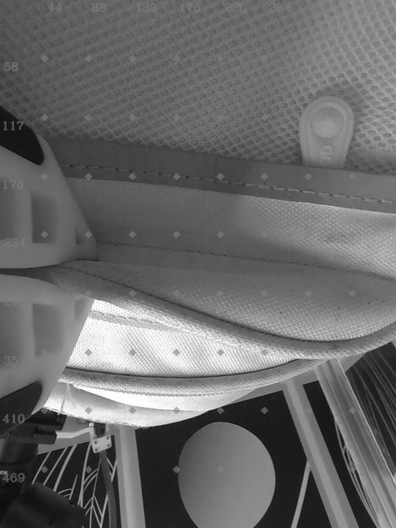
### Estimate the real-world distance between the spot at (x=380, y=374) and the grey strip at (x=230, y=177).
53.8 cm

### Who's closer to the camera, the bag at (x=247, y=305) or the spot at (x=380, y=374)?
the bag at (x=247, y=305)

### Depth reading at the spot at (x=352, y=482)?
57.1 cm

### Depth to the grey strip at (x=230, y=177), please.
8.9 cm

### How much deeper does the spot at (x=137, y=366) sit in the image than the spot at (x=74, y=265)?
3.7 cm

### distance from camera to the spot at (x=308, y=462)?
59.3 cm

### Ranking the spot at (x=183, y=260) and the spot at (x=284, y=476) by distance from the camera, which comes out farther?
the spot at (x=284, y=476)

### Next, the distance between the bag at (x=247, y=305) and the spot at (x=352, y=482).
67.4 cm

